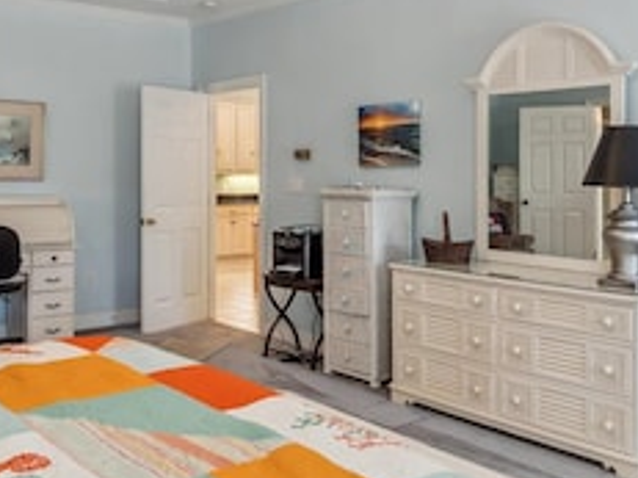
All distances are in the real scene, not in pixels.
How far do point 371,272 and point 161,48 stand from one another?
116 inches

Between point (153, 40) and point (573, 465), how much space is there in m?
4.52

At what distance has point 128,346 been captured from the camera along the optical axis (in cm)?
264

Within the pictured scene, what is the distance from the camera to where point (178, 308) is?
20.2 feet

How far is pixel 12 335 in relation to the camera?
17.8 feet

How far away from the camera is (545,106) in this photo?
4029 mm

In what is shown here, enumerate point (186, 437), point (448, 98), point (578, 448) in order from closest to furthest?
point (186, 437) < point (578, 448) < point (448, 98)

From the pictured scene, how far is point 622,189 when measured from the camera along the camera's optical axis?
3.64 metres

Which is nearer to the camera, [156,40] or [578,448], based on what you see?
[578,448]

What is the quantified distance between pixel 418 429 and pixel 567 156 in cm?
156

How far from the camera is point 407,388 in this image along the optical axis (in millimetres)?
4340

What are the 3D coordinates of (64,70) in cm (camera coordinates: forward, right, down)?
(576, -197, -131)

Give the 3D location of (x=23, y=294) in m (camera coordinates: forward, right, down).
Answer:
(5.29, -2.06, 0.37)

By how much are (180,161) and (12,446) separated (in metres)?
4.54

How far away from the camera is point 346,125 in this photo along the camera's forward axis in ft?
17.0

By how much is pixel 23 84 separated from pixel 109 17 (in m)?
0.89

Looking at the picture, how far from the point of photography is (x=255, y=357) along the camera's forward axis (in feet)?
17.4

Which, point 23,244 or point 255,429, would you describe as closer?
point 255,429

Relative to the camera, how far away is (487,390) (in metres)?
3.93

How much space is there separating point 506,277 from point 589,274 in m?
0.39

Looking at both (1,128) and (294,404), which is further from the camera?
(1,128)

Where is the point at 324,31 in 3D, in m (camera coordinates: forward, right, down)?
(5.27, 0.03, -1.45)

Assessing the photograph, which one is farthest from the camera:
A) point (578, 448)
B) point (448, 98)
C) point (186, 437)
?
point (448, 98)
